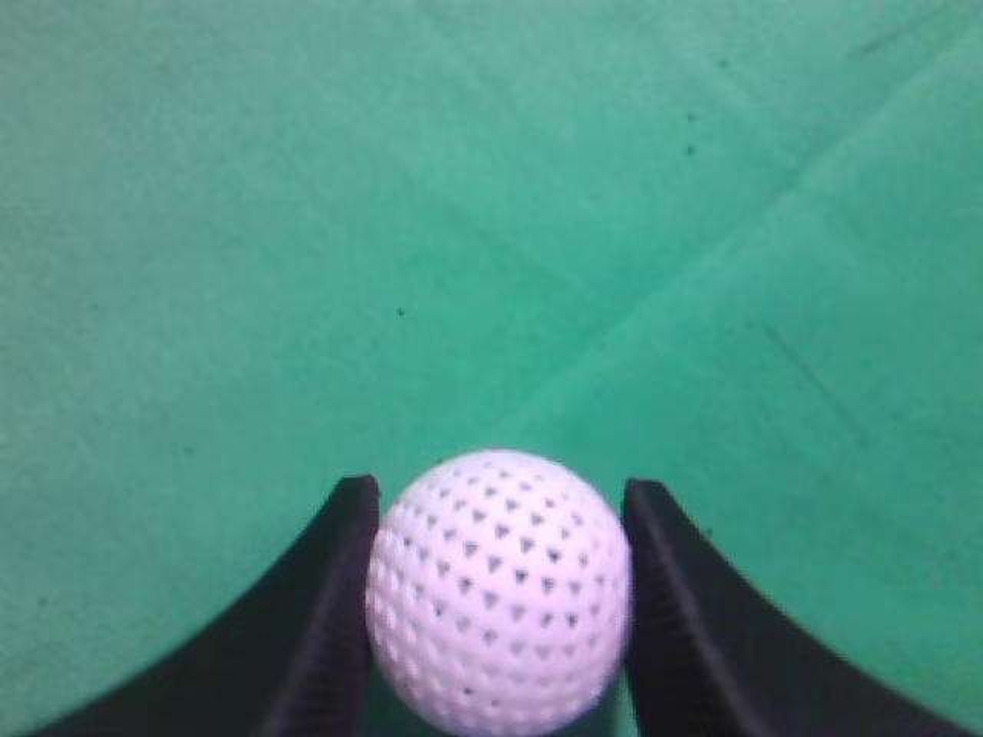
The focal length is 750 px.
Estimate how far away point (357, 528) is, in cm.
10.0
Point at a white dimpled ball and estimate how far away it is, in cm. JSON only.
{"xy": [499, 590], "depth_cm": 9.7}
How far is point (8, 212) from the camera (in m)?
0.134
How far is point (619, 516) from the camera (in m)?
0.126
